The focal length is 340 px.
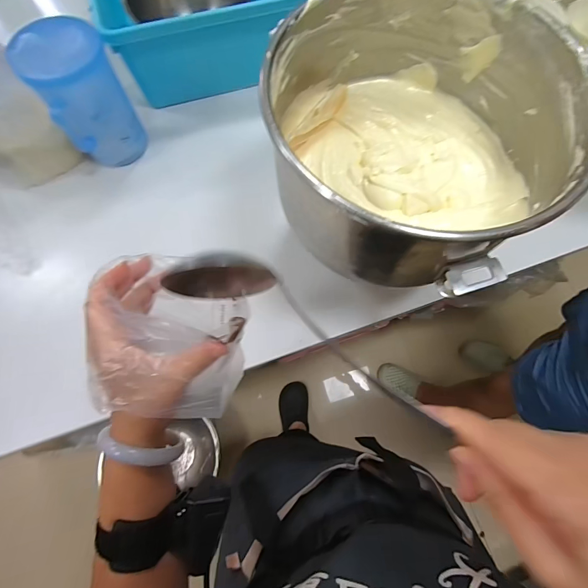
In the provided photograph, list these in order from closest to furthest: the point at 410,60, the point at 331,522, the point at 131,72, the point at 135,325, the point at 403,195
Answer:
the point at 135,325 → the point at 331,522 → the point at 403,195 → the point at 410,60 → the point at 131,72

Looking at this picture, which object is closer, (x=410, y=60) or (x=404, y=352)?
(x=410, y=60)

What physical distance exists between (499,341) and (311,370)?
737mm

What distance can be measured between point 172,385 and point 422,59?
558 mm

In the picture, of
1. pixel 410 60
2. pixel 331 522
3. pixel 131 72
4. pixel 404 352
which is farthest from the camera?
pixel 404 352

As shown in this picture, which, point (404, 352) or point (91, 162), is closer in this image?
point (91, 162)

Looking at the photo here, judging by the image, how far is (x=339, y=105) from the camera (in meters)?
0.494

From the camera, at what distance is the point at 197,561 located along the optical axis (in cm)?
30.4

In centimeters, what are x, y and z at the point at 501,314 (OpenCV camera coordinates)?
(78.9, 7.4, 127.5)

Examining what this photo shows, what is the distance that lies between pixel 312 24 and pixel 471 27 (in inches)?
8.45

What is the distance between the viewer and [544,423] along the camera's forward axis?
29.74 inches

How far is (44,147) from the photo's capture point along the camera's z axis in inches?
24.45

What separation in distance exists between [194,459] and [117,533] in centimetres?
115.2

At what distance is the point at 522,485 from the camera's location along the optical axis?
0.159 meters

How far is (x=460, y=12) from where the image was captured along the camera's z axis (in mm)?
419

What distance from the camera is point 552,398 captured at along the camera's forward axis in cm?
71.9

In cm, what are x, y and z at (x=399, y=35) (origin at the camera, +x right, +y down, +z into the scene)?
(15.2, -37.1, 46.5)

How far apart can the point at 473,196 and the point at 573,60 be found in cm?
17.4

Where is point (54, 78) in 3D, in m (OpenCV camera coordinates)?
(-0.350, -0.317, 0.489)

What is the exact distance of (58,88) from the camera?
50.9 cm

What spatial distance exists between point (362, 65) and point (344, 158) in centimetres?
16.1

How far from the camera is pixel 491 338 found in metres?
1.316

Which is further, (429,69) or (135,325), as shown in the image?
(429,69)
